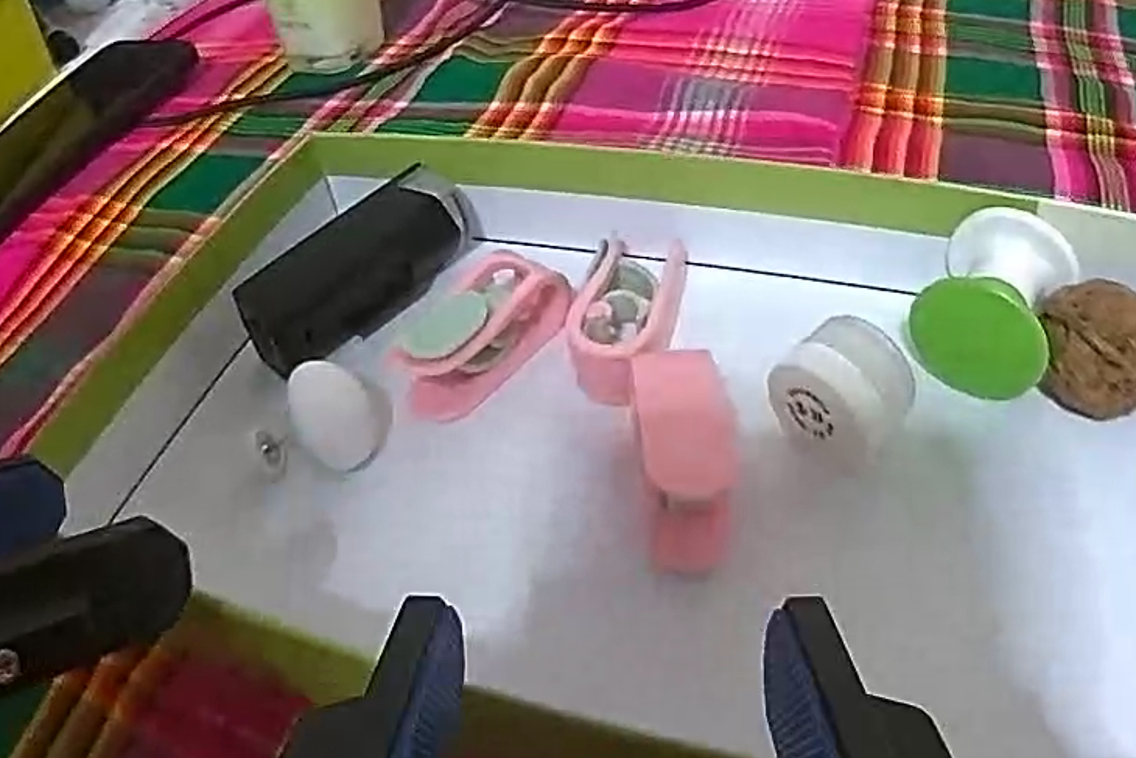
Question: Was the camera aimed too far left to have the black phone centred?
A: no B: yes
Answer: A: no

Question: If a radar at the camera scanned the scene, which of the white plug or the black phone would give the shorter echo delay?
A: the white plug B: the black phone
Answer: A: the white plug

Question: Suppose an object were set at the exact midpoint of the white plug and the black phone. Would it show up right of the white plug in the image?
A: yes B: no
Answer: B: no

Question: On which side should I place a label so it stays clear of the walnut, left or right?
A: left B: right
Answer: A: left

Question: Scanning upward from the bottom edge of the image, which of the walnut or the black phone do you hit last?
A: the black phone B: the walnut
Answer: A: the black phone

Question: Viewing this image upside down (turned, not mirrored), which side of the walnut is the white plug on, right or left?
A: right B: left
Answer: A: right

